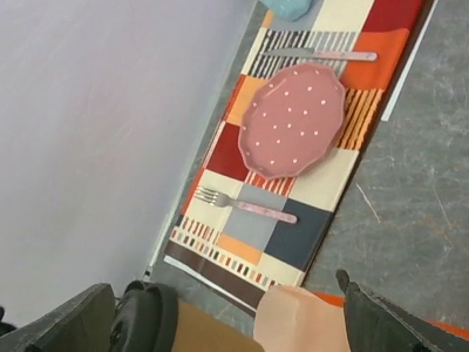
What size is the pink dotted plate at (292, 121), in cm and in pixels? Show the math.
Physical span ≈ 19.5 cm
Edges: (262, 176), (323, 65)
Apparent span = √((323 − 262)² + (176 − 65)²) = 127 px
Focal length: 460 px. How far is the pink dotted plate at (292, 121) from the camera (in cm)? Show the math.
Distance from the camera = focal length × physical span / apparent span = 460 × 19.5 / 127 = 70.6 cm
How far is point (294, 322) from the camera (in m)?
0.337
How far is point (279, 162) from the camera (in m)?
0.722
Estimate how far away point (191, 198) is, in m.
0.837
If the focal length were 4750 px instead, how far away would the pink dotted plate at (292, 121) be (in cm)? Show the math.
Distance from the camera = focal length × physical span / apparent span = 4750 × 19.5 / 127 = 729.3 cm
